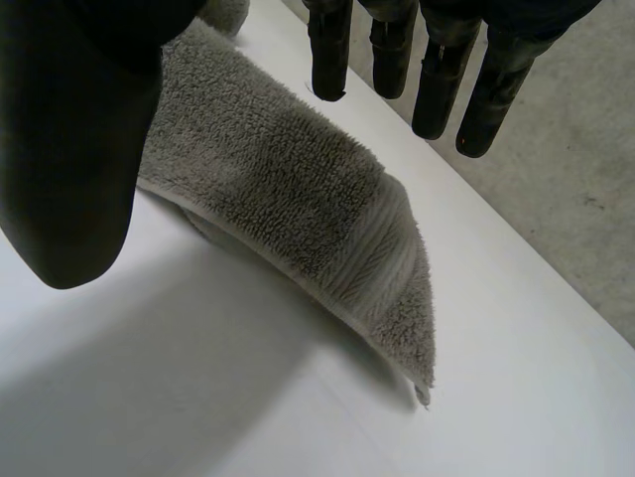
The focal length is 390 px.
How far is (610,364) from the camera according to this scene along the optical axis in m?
0.485

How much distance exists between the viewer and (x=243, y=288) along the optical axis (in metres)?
0.213

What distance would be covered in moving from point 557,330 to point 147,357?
46.3 cm

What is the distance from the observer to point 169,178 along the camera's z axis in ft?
0.718

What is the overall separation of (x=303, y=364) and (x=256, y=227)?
7.7 centimetres

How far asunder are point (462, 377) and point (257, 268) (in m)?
0.169

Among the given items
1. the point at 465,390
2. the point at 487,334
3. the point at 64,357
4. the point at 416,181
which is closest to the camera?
the point at 64,357

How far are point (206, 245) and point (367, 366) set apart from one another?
11.6 cm

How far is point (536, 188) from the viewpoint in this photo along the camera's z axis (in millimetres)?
609

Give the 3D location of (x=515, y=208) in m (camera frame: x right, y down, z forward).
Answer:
(0.327, -0.044, 0.631)

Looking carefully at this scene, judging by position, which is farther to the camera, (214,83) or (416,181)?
(416,181)

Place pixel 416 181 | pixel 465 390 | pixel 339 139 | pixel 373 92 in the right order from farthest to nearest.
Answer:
pixel 373 92 → pixel 416 181 → pixel 465 390 → pixel 339 139

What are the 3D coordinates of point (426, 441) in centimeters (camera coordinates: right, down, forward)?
(6.3, 11.6, 21.8)

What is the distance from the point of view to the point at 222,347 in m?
0.183

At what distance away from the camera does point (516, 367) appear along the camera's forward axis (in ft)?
1.099

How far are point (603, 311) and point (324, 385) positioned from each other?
600 mm

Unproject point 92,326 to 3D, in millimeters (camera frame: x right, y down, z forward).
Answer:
(-88, 36, 155)

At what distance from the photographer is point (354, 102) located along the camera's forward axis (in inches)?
23.18

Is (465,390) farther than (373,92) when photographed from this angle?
No

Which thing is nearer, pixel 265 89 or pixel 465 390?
pixel 265 89

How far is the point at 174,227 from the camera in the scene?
0.215 m

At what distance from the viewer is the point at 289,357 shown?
0.659ft

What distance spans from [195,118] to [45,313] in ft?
0.408
